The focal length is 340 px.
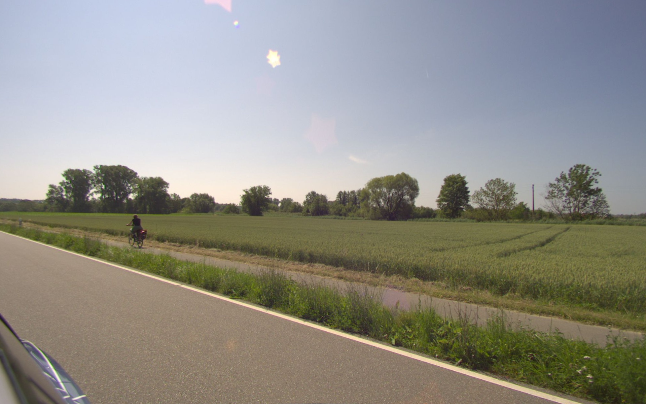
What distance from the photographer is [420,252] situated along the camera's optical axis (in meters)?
12.2

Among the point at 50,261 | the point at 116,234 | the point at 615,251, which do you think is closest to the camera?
the point at 50,261

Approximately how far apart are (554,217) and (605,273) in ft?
282

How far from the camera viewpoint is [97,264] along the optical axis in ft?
32.9

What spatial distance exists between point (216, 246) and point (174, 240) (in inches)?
161

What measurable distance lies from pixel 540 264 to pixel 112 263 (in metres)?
12.8

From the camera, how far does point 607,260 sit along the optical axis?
466 inches

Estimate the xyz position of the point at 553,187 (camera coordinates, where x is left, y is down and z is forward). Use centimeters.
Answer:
(-5473, -309, 7783)

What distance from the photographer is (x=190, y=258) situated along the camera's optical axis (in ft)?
44.6

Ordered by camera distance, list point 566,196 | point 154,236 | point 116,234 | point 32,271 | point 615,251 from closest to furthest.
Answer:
point 32,271, point 615,251, point 154,236, point 116,234, point 566,196

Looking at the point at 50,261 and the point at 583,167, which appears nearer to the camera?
the point at 50,261

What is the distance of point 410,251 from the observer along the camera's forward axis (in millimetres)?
12723

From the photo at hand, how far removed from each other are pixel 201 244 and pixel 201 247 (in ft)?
0.58

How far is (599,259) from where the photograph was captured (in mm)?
11862

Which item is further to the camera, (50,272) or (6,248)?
(6,248)

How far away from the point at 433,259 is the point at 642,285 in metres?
4.51

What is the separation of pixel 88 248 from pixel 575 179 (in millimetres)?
88564

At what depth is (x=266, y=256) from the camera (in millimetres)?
13407

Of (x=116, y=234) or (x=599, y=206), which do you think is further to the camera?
(x=599, y=206)

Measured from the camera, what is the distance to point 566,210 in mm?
73163

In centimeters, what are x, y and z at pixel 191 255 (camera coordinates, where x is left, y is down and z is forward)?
(552, 229, 1462)

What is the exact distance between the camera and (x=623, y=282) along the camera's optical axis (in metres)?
6.69

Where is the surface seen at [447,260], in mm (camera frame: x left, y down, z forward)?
(-3859, 1717, 9959)
